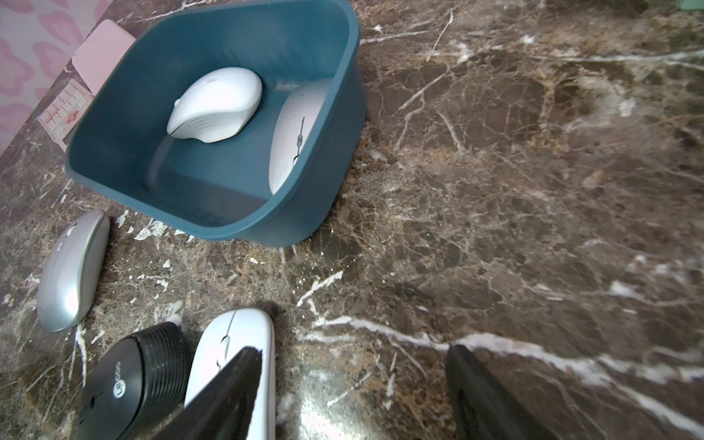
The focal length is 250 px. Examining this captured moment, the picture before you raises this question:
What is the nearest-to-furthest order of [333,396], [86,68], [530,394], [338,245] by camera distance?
1. [530,394]
2. [333,396]
3. [338,245]
4. [86,68]

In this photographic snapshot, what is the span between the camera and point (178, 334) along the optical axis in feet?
0.581

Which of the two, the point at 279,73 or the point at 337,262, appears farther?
the point at 279,73

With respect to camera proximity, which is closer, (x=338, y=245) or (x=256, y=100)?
(x=338, y=245)

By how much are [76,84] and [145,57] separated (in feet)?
0.881

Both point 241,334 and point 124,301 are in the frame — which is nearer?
point 241,334

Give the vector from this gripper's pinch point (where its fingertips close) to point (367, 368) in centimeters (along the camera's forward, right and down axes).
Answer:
(4.8, 1.0, 2.9)

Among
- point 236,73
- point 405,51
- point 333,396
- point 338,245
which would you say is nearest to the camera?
point 333,396

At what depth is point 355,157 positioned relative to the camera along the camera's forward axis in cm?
19.4

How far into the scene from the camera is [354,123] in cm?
17.3

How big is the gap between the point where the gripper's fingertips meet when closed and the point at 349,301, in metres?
0.063

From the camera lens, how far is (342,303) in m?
0.160

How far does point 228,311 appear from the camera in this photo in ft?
0.605

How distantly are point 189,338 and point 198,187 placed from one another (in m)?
0.126

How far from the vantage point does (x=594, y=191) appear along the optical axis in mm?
136

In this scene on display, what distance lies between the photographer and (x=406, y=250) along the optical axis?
15.8 cm

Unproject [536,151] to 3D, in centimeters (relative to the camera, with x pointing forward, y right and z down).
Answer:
(15.2, 11.6, -4.0)

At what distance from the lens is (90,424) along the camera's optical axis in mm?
158

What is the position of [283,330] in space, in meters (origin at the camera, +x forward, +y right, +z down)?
(0.166, -0.044, 0.069)

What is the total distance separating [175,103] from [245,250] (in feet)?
0.559

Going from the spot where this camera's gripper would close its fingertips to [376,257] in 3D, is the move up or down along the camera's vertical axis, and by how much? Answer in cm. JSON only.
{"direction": "up", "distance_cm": 2.8}

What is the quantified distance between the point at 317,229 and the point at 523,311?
5.20 inches

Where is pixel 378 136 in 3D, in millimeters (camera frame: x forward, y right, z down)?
(193, 23, -61)

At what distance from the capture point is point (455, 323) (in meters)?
0.136

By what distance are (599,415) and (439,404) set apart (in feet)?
0.220

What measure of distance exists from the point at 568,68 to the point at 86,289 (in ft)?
1.380

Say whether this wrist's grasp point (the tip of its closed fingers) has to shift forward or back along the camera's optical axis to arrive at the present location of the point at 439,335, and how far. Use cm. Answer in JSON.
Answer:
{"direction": "forward", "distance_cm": 4.2}
